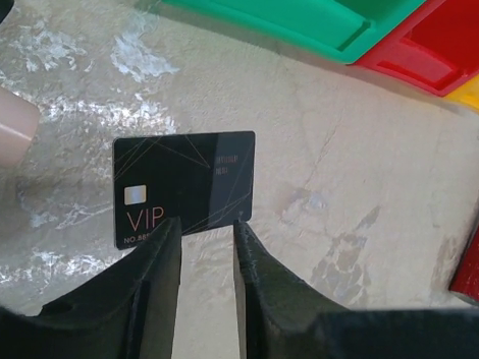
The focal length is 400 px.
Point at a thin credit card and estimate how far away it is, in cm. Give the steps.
Location: (195, 178)
Edge pixels: (182, 134), (187, 233)
Size in pixels = √((187 − 182)² + (233 − 134)²) = 99 px
Real size ≈ 5.2 cm
Depth = focal length × real size ÷ size in pixels = 400 × 5.2 ÷ 99 = 21.0 cm
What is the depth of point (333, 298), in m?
0.309
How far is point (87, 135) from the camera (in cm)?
16.9
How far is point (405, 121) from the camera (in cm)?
33.4
